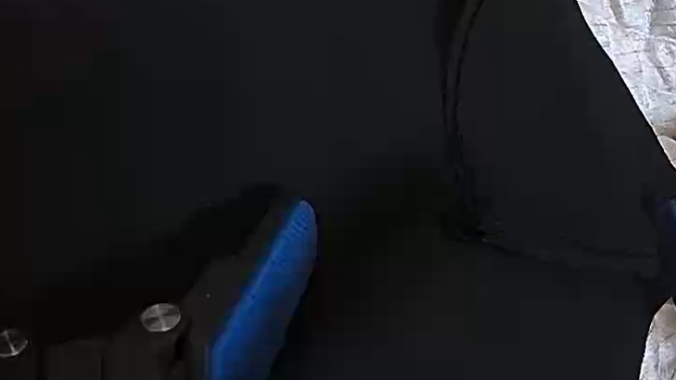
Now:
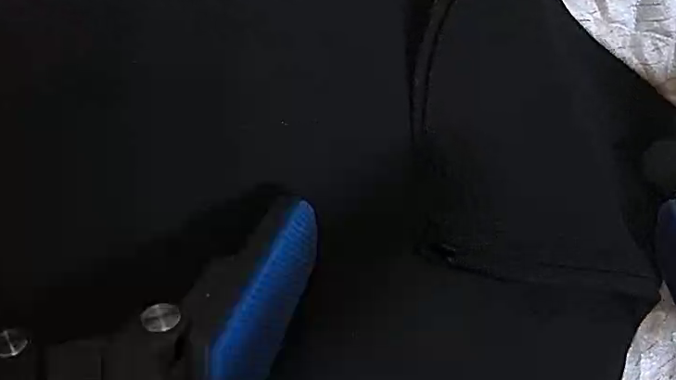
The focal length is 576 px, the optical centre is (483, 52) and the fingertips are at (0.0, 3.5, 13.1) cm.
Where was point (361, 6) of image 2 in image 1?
[396, 8]
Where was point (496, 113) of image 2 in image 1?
[522, 110]
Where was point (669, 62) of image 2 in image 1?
out of view
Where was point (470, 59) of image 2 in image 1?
[497, 59]
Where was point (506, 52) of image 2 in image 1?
[530, 52]
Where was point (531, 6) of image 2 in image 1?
[552, 12]
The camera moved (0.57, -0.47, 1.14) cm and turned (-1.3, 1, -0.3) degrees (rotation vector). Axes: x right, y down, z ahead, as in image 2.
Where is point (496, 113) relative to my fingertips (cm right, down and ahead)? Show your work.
In image 1: (522, 110)
Lens distortion: small
Corrected for the turn = (522, 110) rotated by (1.3, -1, 0.3) degrees = (512, 97)
Disparity in x = 512 - 496 = 16 px
Pixels from centre = 512 - 483 = 29 px
Depth = (focal length * move right - pixels from centre * move ahead) / disparity = (576 * 0.57 - 29 * 1.14) / 16 = (328.32 - 33.06) / 16 = 295.26 / 16 = 18.5 cm
Right of the camera = (x - centre x) * depth / focal length = (496 - 483) * 18.5 / 576 = 0.4 cm
Down from the camera = (y - centre y) * depth / focal length = (113 - 52) * 18.5 / 576 = 2.0 cm
From the fingertips = (right, down, depth) - fingertips = (0.4, 2.0, 18.5) - (0.0, 3.5, 13.1) = (0.4, -1.5, 5.4) cm
Between the fingers? no
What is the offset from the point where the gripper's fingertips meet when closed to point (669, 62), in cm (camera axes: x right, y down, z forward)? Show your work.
In image 1: out of view, so can't triangulate
Depth: about 30.1 cm
Right of the camera: about 10.1 cm
Down from the camera: about 0.6 cm
From the fingertips = (right, down, depth) - fingertips = (10.1, 0.6, 30.1) - (0.0, 3.5, 13.1) = (10.1, -2.9, 17.0) cm
Between the fingers? no
